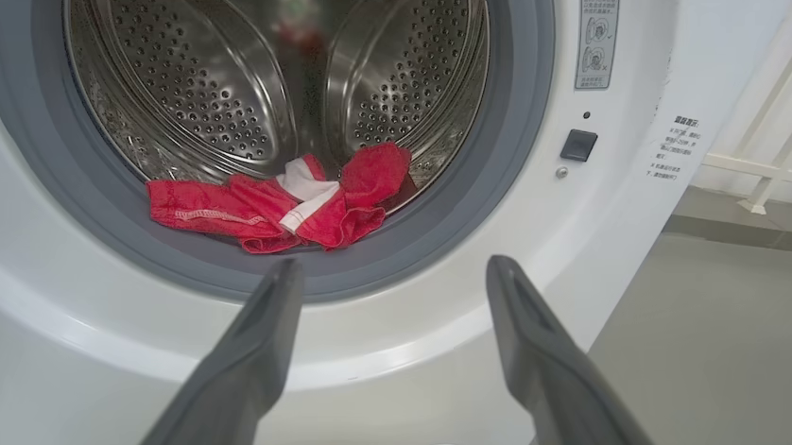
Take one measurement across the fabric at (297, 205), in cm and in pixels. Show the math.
True size ≈ 19.7 cm
Opposite edges: (165, 225), (400, 190)
Size in pixels = sqrt((400 - 165)^2 + (225 - 190)^2) = 238 px
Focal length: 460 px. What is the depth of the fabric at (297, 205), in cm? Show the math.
Depth = focal length * true size / size in pixels = 460 * 19.7 / 238 = 38.1 cm
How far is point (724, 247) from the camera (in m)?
1.331
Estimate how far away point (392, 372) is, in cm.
40.5
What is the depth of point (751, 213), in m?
1.419
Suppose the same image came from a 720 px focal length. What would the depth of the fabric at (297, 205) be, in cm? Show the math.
Depth = focal length * true size / size in pixels = 720 * 19.7 / 238 = 59.6 cm
